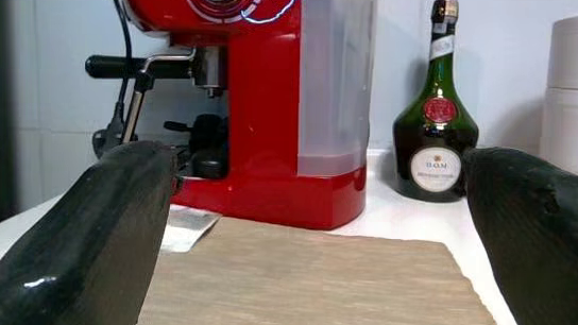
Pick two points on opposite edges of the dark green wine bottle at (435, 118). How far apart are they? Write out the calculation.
True span: about 23.2 cm
Opposite edges: (435, 0), (435, 201)
Span in the image = 201 - 0 = 201 px
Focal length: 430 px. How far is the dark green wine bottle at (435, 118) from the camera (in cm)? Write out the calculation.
Depth = focal length * true span / span in the image = 430 * 23.2 / 201 = 49.6 cm
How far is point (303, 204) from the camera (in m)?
0.396
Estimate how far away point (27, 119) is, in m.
0.645
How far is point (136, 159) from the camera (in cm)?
7.8
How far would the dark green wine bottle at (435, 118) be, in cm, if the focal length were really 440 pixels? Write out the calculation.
Depth = focal length * true span / span in the image = 440 * 23.2 / 201 = 50.8 cm
